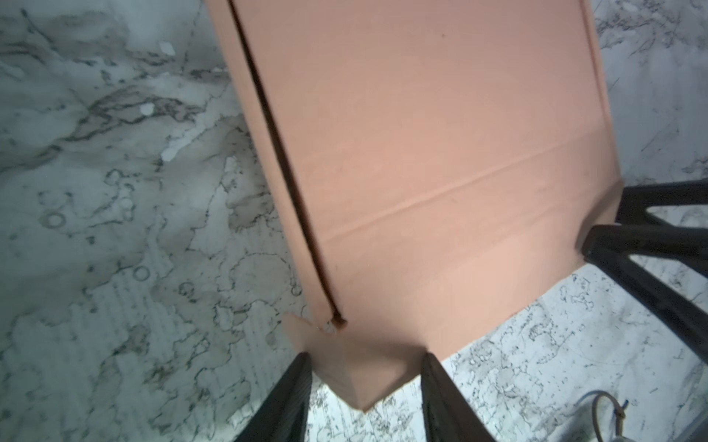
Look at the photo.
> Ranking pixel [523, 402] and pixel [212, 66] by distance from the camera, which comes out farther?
pixel [523, 402]
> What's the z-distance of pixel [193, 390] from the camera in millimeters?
98 mm
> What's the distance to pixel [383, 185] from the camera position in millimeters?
74 mm
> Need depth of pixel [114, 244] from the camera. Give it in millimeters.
90 mm
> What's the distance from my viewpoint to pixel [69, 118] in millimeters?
86 mm
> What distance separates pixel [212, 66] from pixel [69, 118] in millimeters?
50 mm
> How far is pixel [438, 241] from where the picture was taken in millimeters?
83 mm
